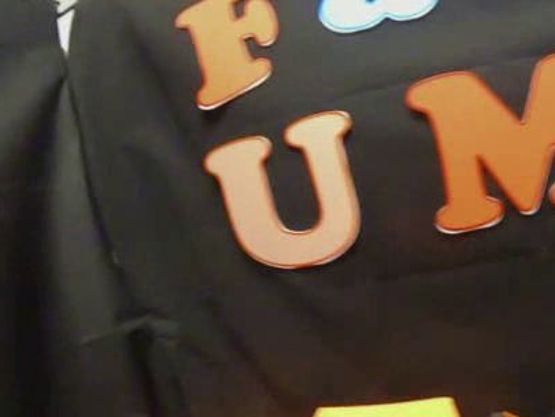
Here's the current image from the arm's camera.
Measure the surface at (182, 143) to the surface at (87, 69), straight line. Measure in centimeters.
37.0

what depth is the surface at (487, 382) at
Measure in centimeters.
74.3

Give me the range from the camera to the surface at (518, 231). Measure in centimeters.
70.1

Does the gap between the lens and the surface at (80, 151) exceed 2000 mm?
No

